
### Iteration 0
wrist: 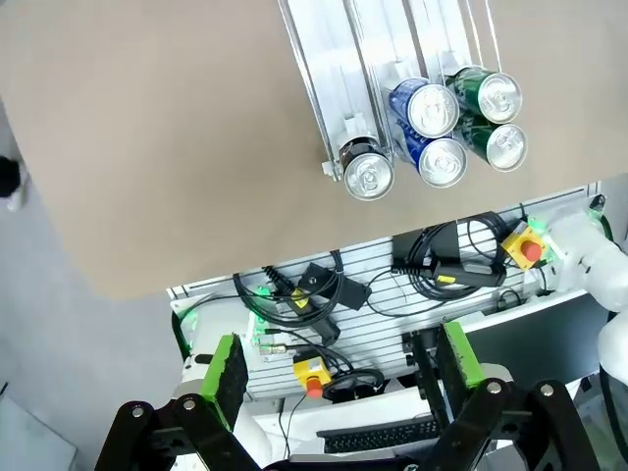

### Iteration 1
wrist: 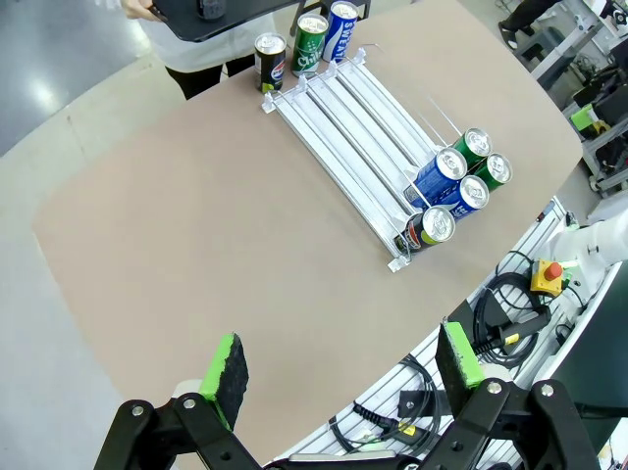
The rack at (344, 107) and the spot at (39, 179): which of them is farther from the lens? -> the spot at (39, 179)
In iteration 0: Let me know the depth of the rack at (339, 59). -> 16 in
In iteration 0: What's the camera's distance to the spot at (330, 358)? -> 34 in
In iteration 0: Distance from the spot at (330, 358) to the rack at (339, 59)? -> 27 in
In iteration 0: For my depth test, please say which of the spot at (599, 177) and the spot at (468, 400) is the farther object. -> the spot at (599, 177)
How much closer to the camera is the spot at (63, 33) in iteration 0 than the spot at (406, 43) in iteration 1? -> 14 in
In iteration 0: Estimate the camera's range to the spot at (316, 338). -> 32 in
